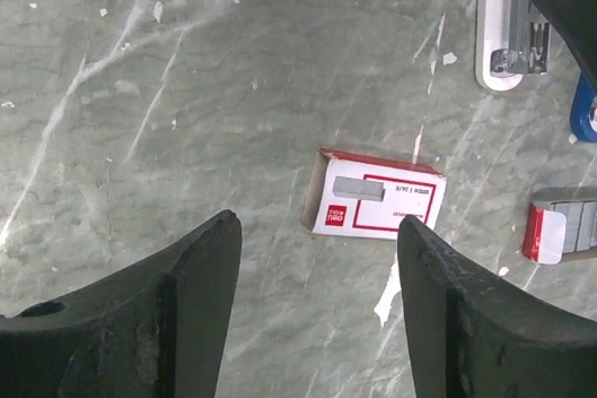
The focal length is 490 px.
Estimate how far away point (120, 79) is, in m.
0.19
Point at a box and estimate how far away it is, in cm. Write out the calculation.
Position in the image: (367, 191)
Opposite edges: (367, 236), (381, 158)
Apparent span = √((381 - 367)² + (236 - 158)²) = 79 px
Physical span ≈ 3.9 cm
Depth = focal length × physical span / apparent span = 490 × 3.9 / 79 = 24.2 cm
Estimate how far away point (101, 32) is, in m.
0.19
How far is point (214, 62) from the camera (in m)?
0.21
